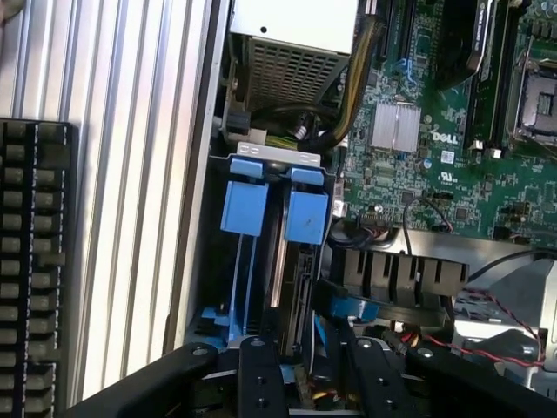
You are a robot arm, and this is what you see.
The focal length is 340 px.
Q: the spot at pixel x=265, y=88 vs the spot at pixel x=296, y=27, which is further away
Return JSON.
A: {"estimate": "spot at pixel x=265, y=88"}
